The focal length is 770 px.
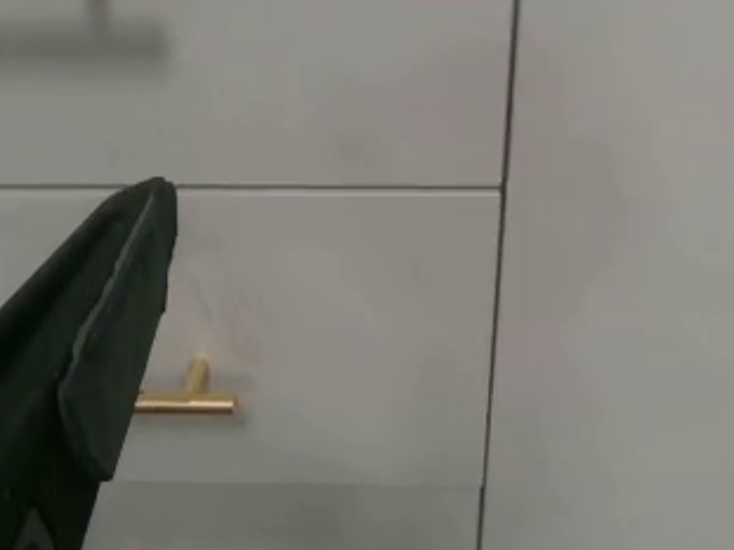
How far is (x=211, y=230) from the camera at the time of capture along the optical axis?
0.37 m

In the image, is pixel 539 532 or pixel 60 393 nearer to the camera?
pixel 60 393

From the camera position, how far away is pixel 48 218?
1.212 feet

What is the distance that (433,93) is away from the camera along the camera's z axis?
31.7 centimetres

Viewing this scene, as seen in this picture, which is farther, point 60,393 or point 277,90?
point 277,90

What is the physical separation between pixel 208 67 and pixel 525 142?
0.14 metres

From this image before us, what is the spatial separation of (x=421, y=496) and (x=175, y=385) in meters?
0.18

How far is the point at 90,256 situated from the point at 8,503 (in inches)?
1.42

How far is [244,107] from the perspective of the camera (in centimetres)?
32.4

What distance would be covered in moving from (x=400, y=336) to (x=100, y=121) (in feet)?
0.60

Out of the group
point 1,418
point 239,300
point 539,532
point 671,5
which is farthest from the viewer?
point 539,532

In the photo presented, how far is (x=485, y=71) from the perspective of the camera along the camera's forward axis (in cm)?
30.8

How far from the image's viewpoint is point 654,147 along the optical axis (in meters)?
0.33

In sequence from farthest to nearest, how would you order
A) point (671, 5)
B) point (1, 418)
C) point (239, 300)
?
point (239, 300)
point (671, 5)
point (1, 418)

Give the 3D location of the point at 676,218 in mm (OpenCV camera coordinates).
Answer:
(146, -27, 353)

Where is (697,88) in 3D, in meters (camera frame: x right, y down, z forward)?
(0.138, -0.078, 0.308)

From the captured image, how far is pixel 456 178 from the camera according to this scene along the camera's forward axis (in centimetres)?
34.3

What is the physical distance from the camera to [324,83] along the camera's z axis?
0.32 m

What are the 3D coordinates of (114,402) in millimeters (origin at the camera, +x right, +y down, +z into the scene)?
(-32, 16, 103)

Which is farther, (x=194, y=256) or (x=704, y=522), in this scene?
(x=704, y=522)

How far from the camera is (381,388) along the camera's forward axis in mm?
443

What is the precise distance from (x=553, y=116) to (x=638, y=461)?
0.27 m

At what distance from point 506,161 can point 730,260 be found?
12.7 cm
